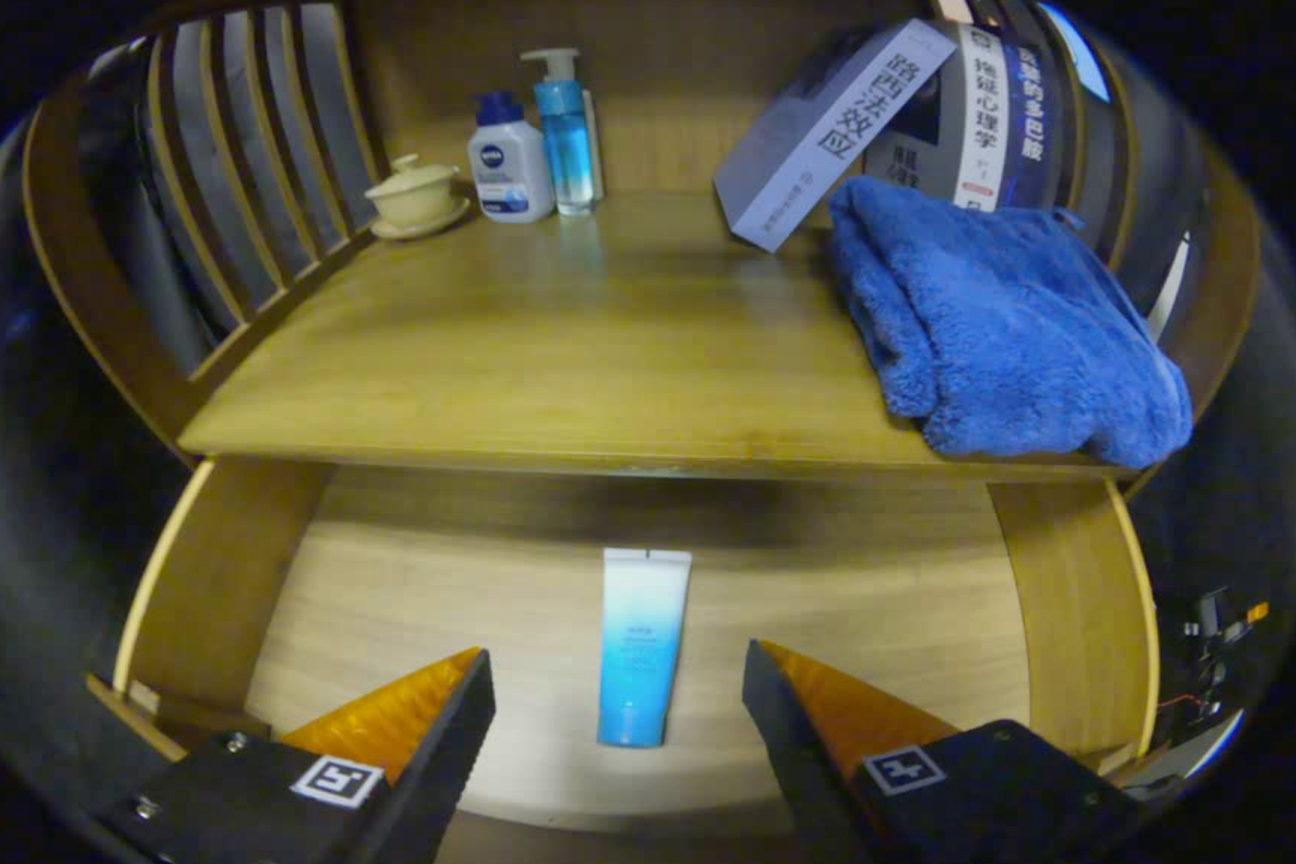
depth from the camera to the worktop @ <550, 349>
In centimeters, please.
22.4 centimeters.
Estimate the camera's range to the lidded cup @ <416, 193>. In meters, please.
0.298 meters.
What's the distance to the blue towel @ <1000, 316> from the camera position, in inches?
5.5 inches.
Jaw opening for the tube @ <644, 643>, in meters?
0.040 meters.
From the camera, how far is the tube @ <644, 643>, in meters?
0.237 meters.
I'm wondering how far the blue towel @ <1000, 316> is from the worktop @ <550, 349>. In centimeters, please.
19.9 centimeters.
